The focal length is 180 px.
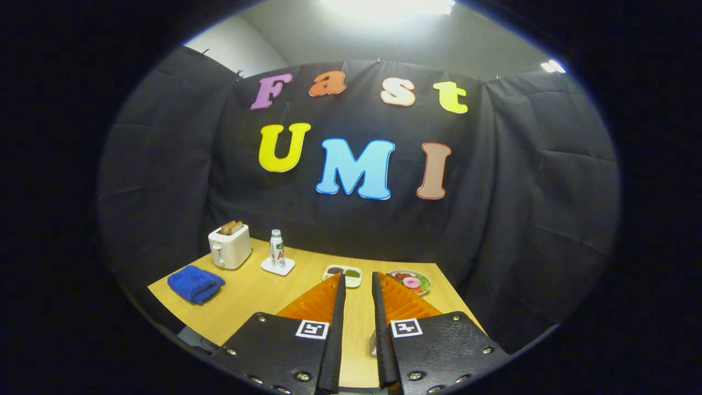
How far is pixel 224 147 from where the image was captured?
0.859m

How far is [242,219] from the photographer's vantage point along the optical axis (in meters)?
0.916

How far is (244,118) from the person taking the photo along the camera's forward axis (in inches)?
32.75

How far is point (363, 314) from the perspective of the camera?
468 millimetres

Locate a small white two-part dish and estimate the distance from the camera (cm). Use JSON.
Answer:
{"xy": [352, 282], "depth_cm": 64.6}

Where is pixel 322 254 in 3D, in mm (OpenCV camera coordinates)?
(-178, 300, 907)

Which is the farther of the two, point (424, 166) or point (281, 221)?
point (281, 221)

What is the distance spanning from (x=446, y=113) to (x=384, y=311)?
1008 mm

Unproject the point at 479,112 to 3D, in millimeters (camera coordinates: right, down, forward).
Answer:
(693, -595, 695)

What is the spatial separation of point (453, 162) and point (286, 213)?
2.922 feet

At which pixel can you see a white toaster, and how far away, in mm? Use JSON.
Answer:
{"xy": [229, 247], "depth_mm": 572}

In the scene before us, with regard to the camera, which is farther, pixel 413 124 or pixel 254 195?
pixel 254 195

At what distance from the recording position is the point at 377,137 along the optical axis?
0.790 m

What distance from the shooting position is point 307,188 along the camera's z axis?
852 millimetres

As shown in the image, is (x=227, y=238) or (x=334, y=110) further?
(x=334, y=110)

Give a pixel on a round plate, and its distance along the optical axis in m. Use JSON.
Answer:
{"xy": [410, 282], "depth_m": 0.628}

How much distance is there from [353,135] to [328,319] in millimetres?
852

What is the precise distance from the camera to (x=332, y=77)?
0.776m

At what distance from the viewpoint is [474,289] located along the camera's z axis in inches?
26.96

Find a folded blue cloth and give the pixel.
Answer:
(195, 283)

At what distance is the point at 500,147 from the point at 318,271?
113.9cm

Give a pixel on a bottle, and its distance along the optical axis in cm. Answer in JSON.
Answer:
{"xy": [277, 247], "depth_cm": 66.0}

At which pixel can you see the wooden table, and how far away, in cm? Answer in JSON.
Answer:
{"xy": [258, 299], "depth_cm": 45.7}
